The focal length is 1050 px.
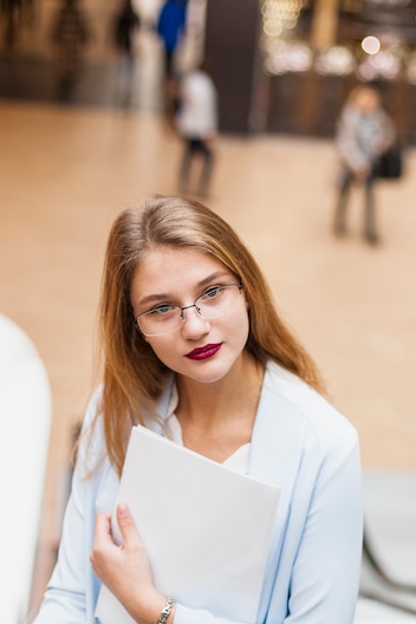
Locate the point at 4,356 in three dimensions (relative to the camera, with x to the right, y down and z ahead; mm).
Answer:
(-456, 99, 2347)

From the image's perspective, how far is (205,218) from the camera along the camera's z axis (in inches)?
68.6

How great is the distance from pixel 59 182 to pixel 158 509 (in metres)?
9.88

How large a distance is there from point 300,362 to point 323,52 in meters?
13.0

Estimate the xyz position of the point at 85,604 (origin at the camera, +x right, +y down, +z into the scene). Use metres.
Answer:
(-0.22, 0.53, 1.89)

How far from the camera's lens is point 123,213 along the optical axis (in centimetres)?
180

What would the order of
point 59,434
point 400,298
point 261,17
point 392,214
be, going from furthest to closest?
point 261,17 > point 392,214 > point 400,298 > point 59,434

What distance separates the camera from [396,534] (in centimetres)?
481

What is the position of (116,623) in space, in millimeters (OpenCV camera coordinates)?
(-157, 535, 1805)

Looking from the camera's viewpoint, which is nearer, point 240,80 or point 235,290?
point 235,290

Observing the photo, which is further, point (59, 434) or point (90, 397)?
point (59, 434)

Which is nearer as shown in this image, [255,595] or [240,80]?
[255,595]

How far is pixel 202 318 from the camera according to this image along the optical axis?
5.59 feet

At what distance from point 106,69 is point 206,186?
6431mm

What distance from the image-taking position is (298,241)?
9866 millimetres

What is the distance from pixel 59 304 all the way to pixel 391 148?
390 cm

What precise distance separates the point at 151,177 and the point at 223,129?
115 inches

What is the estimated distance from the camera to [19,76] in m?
16.0

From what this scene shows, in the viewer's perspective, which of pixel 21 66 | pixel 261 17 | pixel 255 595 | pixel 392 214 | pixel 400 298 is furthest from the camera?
pixel 21 66

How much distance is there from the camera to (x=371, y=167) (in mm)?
9919

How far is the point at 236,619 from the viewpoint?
1.76 meters

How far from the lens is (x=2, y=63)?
652 inches

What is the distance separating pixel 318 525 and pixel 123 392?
0.42m
